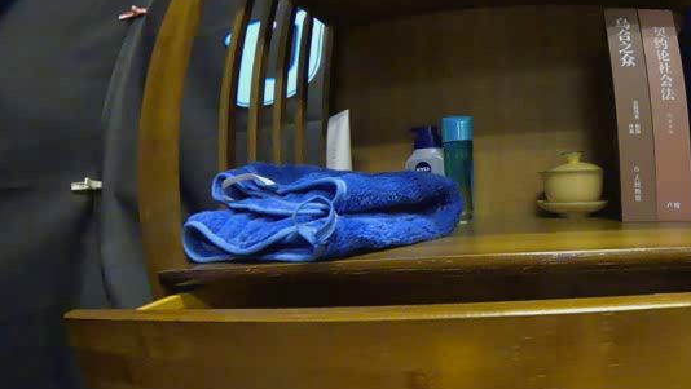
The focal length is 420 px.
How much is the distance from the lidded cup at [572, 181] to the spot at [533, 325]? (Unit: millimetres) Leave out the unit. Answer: 348
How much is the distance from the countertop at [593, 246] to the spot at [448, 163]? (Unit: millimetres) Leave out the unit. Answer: 289
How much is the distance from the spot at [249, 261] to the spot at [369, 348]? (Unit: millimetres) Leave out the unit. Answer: 171
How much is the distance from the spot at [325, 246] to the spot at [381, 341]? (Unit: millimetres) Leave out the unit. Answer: 107
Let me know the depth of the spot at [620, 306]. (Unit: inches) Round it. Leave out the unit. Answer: 4
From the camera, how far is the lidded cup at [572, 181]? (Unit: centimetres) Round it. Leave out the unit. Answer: 41
